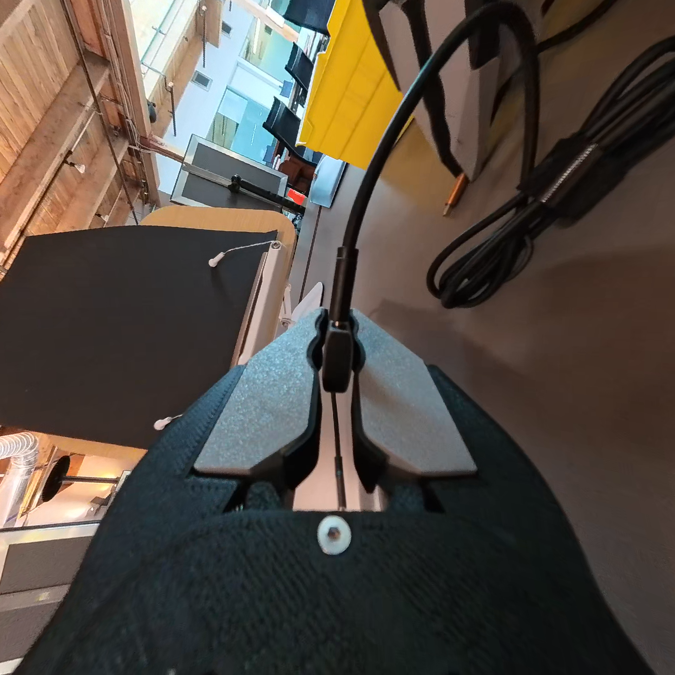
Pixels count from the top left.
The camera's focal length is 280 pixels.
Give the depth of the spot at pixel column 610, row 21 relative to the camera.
I'd say 134 millimeters.
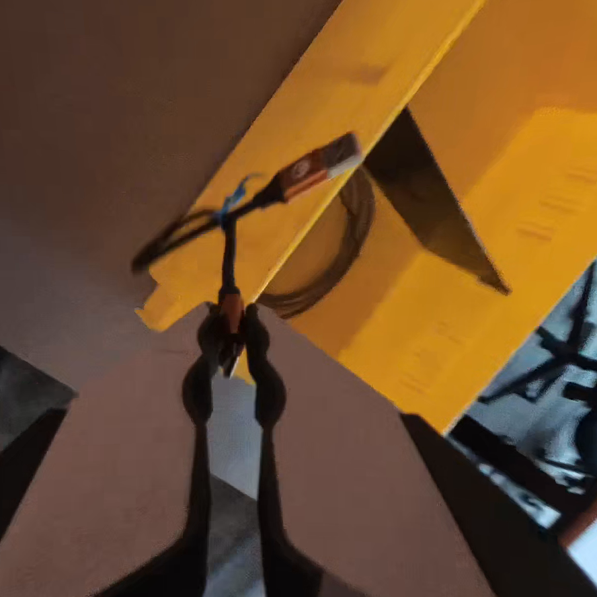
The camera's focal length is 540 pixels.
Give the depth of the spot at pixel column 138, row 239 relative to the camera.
I'd say 292 millimeters.
